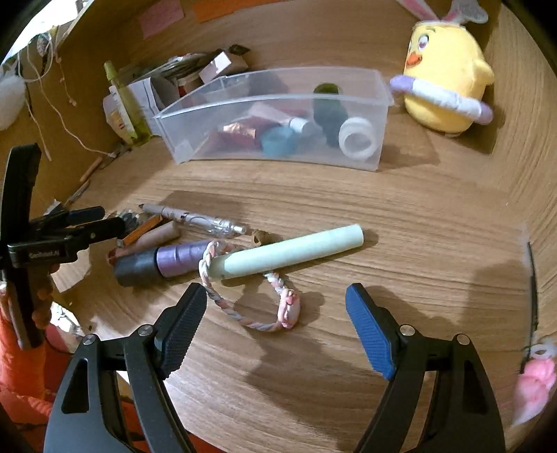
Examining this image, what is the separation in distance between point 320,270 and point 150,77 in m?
0.407

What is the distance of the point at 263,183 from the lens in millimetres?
203

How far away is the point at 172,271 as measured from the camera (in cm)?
13.9

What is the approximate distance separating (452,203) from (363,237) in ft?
0.337

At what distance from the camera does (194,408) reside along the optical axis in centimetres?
8.9

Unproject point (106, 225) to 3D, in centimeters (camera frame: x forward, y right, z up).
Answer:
(15.4, -15.6, 0.6)

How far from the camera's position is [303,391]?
0.090 metres

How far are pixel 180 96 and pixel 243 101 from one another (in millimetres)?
278

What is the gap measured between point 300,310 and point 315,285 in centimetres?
1.8

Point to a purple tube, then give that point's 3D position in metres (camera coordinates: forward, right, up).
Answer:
[163,261], at (0.138, -0.079, -0.022)

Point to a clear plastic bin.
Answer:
(377,115)

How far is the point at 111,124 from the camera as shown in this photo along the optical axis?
1.250 feet

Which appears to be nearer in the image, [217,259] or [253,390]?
[253,390]

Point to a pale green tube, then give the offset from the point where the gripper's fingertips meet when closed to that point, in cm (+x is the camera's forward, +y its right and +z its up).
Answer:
[288,252], offset (0.3, 0.8, 2.4)

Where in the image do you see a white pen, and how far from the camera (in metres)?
(195, 219), 0.176 metres

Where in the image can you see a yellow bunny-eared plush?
(449, 66)

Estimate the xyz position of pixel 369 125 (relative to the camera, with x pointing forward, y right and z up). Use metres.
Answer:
(0.151, 0.079, 0.088)

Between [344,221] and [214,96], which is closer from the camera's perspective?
[344,221]

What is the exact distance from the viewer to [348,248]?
0.438ft

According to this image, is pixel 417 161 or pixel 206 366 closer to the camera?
pixel 206 366

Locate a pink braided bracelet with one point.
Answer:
(251, 313)

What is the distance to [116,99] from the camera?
0.939 ft

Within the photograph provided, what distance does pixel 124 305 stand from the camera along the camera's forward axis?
0.465ft
